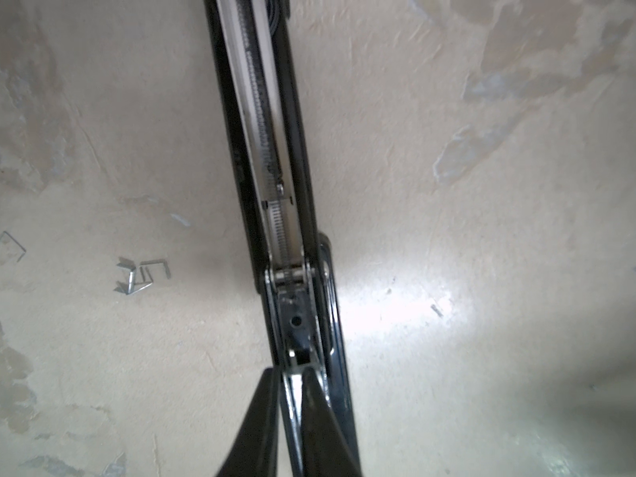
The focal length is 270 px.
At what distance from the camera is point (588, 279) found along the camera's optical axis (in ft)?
0.40

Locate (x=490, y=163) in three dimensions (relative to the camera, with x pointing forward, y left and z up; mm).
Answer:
(108, -64, 27)

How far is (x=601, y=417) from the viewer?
0.467 feet

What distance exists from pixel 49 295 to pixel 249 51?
144mm

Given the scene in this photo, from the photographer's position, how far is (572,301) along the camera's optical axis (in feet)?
0.41

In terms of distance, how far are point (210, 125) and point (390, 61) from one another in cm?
7.0

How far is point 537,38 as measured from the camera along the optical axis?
3.83 inches

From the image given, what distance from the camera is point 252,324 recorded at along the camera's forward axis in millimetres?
125

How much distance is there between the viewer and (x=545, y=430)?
0.14 m

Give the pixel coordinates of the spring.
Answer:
[278, 226]

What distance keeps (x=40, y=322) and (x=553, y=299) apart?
0.24 m

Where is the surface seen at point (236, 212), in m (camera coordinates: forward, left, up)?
(0.110, 0.035, 0.011)

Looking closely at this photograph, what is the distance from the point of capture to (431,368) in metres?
0.13

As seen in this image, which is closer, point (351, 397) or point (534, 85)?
point (534, 85)

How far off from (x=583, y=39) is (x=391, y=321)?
0.12 meters

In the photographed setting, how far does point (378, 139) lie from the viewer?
104 mm

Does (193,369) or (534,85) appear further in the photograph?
(193,369)
